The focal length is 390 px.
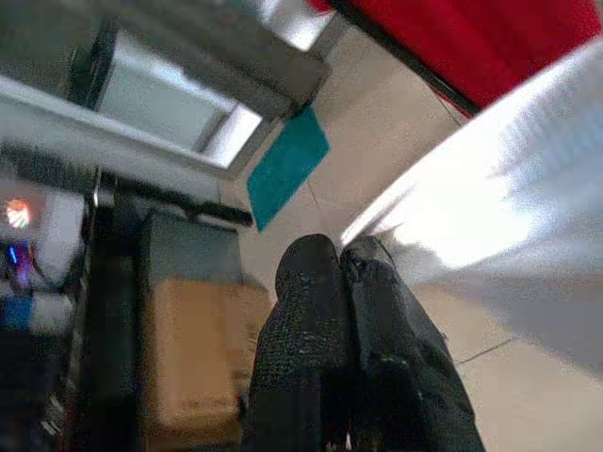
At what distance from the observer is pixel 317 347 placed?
0.191 ft

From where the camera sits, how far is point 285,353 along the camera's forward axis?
5.8cm

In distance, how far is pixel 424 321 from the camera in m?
0.067

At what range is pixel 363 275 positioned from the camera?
0.074 metres

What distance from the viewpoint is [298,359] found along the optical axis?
0.187 feet

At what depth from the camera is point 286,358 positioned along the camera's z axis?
57 mm

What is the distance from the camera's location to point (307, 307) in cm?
6.4

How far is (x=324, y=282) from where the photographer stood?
0.230 ft
